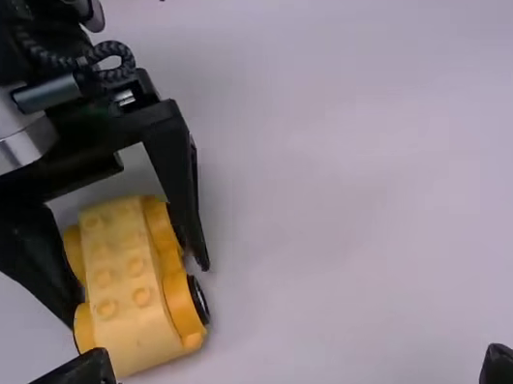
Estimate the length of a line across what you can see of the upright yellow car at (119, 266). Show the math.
Real size: about 8.7 cm
Edge pixels: (97, 205), (156, 366)
Apparent size = sqrt((156 - 97)^2 + (366 - 205)^2) = 171 px
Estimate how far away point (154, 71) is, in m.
0.300
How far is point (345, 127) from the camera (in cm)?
27.2
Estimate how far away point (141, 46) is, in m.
0.313
